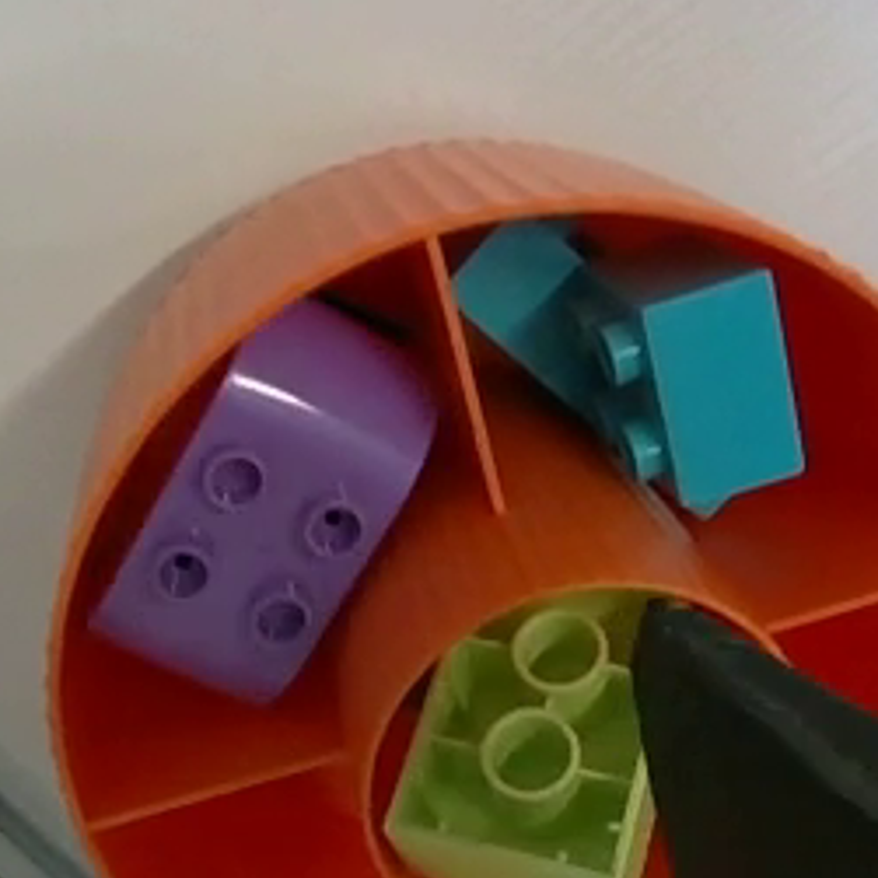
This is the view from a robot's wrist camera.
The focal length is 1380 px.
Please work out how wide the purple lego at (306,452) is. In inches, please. 1.2 inches
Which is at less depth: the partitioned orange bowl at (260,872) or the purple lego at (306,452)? the purple lego
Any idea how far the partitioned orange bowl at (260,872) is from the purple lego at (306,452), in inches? 3.4 inches
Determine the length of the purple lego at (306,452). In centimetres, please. 5.7 centimetres
